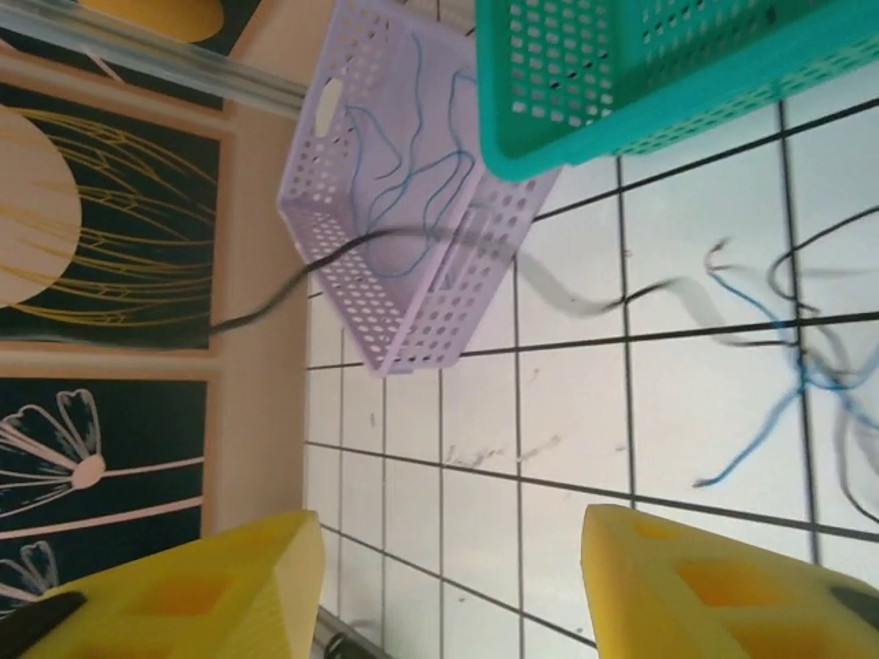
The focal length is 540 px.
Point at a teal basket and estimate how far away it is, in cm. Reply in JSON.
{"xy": [618, 70], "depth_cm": 35.5}
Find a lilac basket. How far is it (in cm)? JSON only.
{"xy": [440, 294], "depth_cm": 41.1}
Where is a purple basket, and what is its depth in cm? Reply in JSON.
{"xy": [414, 309], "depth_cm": 40.3}
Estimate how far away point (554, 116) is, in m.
0.329
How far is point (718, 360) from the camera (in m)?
0.302
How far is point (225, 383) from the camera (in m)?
0.765
